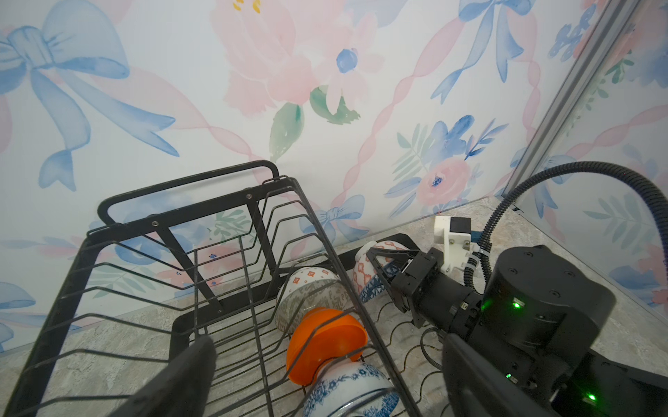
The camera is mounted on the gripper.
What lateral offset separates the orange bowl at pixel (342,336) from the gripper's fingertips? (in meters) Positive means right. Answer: 0.02
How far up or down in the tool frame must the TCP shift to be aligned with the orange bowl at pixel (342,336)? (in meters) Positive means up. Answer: -0.17
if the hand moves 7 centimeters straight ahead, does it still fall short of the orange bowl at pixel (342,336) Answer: yes
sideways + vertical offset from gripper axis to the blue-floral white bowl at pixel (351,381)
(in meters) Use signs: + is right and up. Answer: (0.03, -0.17)
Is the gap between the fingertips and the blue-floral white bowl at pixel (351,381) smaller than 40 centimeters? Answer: yes
